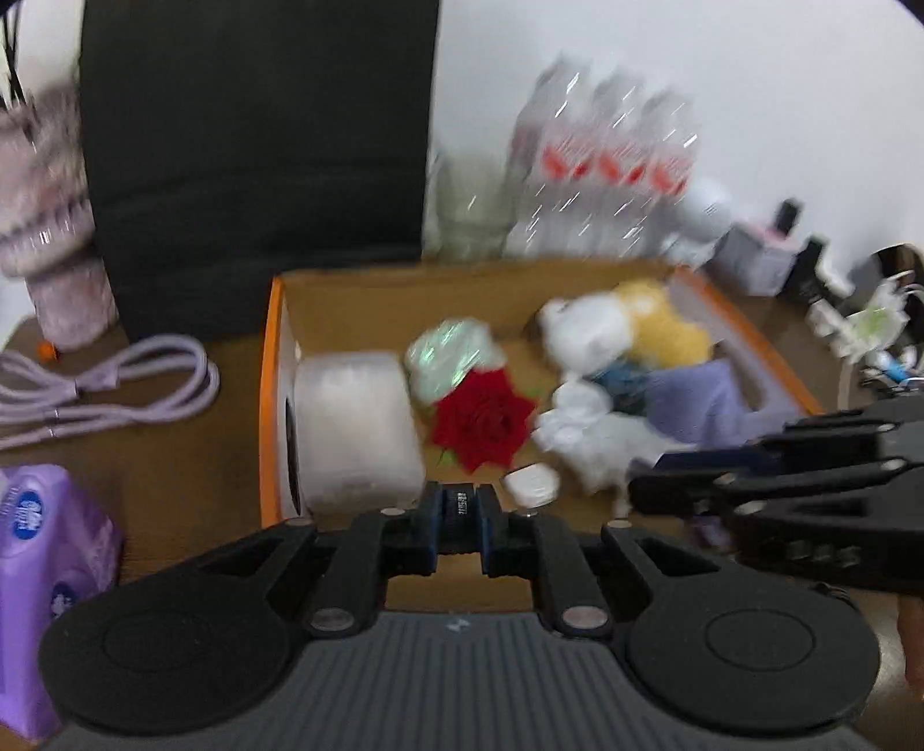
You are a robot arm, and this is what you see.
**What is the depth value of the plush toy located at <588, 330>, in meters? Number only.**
0.287

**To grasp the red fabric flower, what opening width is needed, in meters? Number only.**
0.047

